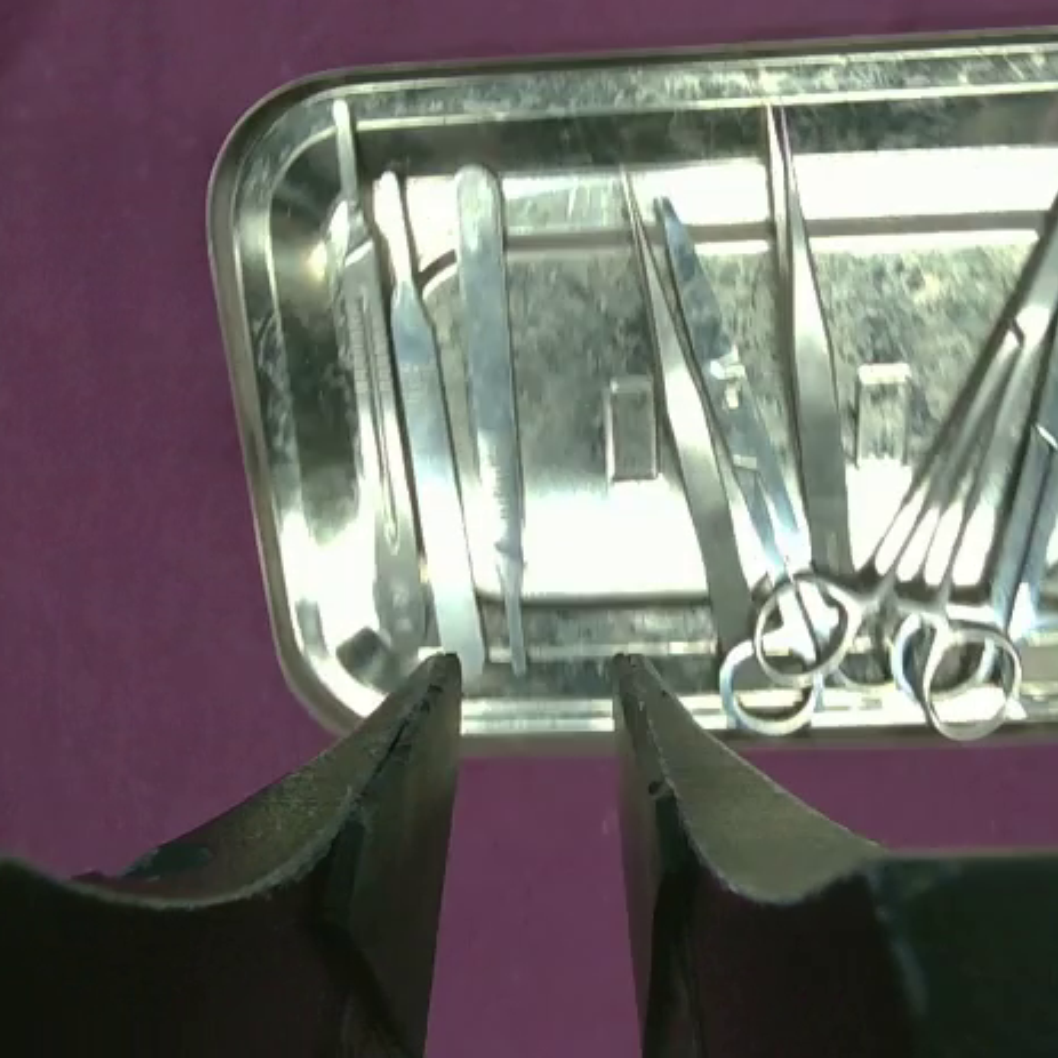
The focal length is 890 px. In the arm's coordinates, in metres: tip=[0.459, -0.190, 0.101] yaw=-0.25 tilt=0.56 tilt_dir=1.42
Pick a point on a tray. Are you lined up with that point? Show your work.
Tray: at (935, 142)
Spot straight below the gripper: (570, 524)
Offset right in the picture ≈ 0.080 m
Offset up in the picture ≈ 0.090 m
Picture right, in the arm's axes = (cos(yaw), sin(yaw)) = (cos(-0.25), sin(-0.25)) = (0.969, -0.247)
Picture up, in the arm's axes = (-sin(yaw), cos(yaw)) = (0.247, 0.969)
Move = offset right * picture right + offset up * picture up = 0.080 * (0.969, -0.247) + 0.090 * (0.247, 0.969) = (0.100, 0.067) m
New position = tip + move = (0.459, -0.190) + (0.100, 0.067) = (0.559, -0.123) m
Length of the move = sqrt(0.100^2 + 0.067^2) = 0.120 m
Lined up (within 0.02 m)? 0.120 >= 0.02, so no
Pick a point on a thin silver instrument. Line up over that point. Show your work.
Thin silver instrument: at (423, 396)
Spot straight below the gripper: (570, 524)
Offset right in the picture ≈ -0.036 m
Offset up in the picture ≈ 0.032 m
Picture right, in the arm's axes = (cos(yaw), sin(yaw)) = (cos(-0.25), sin(-0.25)) = (0.969, -0.247)
Picture up, in the arm's axes = (-sin(yaw), cos(yaw)) = (0.247, 0.969)
Move = offset right * picture right + offset up * picture up = -0.036 * (0.969, -0.247) + 0.032 * (0.247, 0.969) = (-0.027, 0.040) m
New position = tip + move = (0.459, -0.190) + (-0.027, 0.040) = (0.432, -0.150) m
Length of the move = sqrt((-0.027)^2 + 0.040^2) = 0.048 m
Lined up before moving (within 0.02 m)? 0.048 >= 0.02, so no
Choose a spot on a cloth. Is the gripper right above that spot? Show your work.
Cloth: at (62, 686)
Spot straight below the gripper: (570, 524)
Offset right in the picture ≈ -0.142 m
Offset up in the picture ≈ -0.051 m
Picture right, in the arm's axes = (cos(yaw), sin(yaw)) = (cos(-0.25), sin(-0.25)) = (0.969, -0.247)
Picture up, in the arm's axes = (-sin(yaw), cos(yaw)) = (0.247, 0.969)
Move = offset right * picture right + offset up * picture up = -0.142 * (0.969, -0.247) + (-0.051) * (0.247, 0.969) = (-0.150, -0.014) m
New position = tip + move = (0.459, -0.190) + (-0.150, -0.014) = (0.309, -0.204) m
Length of the move = sqrt((-0.150)^2 + (-0.014)^2) = 0.151 m
Lined up (within 0.02 m)? 0.151 >= 0.02, so no
